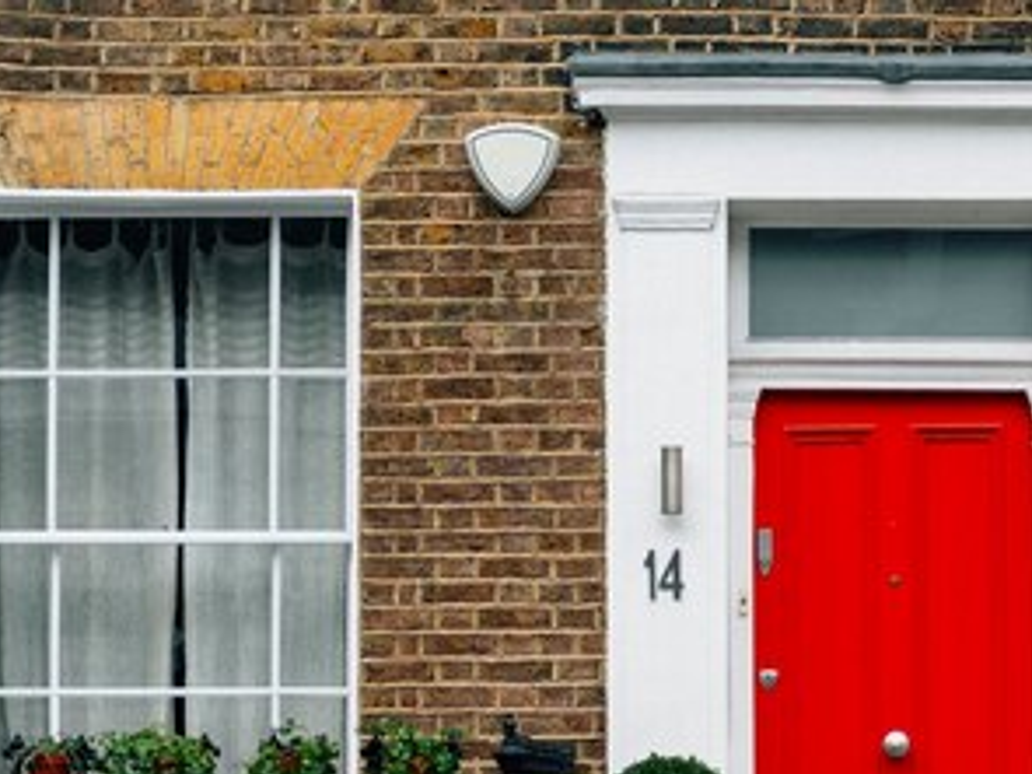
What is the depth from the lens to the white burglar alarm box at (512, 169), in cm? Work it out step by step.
Opposite edges: (465, 154), (561, 154)
Actual span across the line of sight ≈ 31.1 cm
Span in the image = 561 - 465 = 96 px
Focal length ≈ 3220 px
Distance from the camera = focal length × actual span / span in the image = 3220 × 31.1 / 96 = 1043.1 cm
